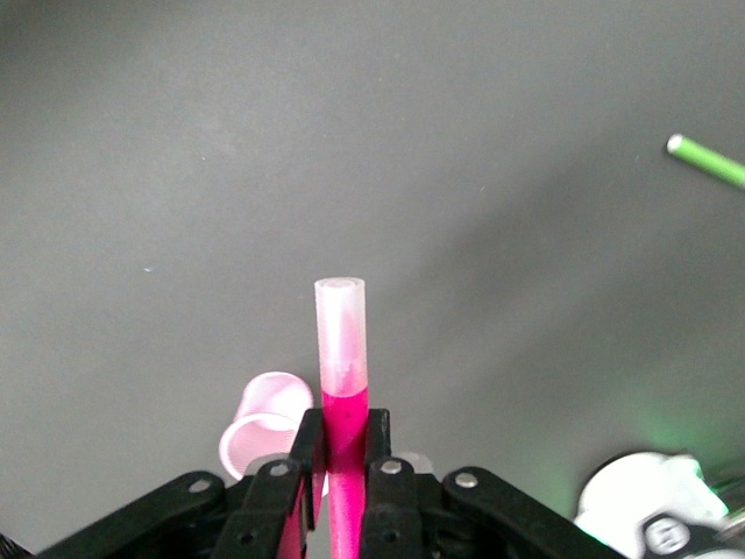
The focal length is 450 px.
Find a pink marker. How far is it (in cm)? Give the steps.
Position in the image: (340, 296)
Endpoints: (325, 419), (367, 417)
Apparent size = √((367 − 325)² + (419 − 417)²) = 42 px
True size ≈ 1.4 cm
Depth = focal length × true size / apparent size = 450 × 1.4 / 42 = 15.0 cm
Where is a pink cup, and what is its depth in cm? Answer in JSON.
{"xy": [275, 401], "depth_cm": 50.3}
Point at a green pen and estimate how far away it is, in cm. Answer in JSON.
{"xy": [683, 148], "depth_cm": 48.5}
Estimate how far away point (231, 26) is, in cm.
43.1
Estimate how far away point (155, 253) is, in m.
0.49
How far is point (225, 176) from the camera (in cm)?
47.1
